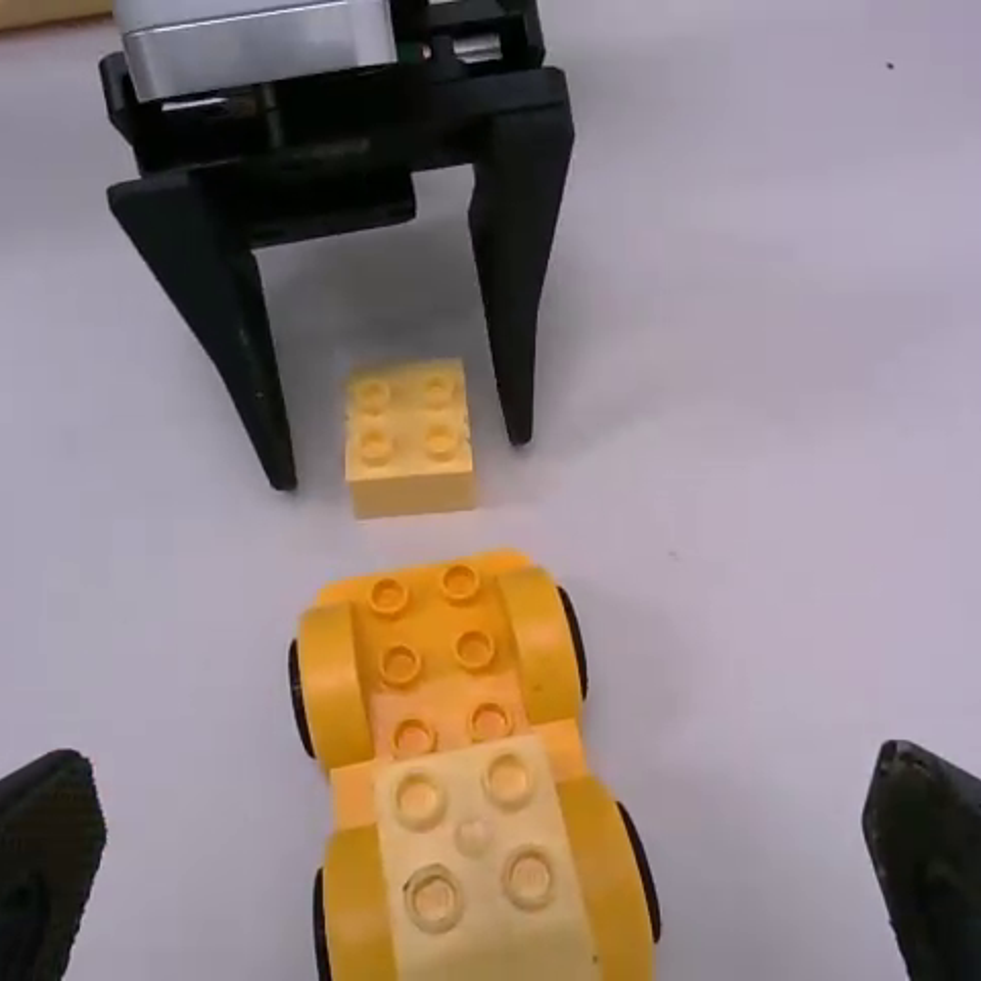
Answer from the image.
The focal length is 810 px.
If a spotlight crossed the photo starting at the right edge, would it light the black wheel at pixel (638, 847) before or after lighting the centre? before
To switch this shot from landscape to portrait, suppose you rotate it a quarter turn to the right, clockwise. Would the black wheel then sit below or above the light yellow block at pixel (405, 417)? below
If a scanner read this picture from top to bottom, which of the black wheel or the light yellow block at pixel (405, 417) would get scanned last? the black wheel
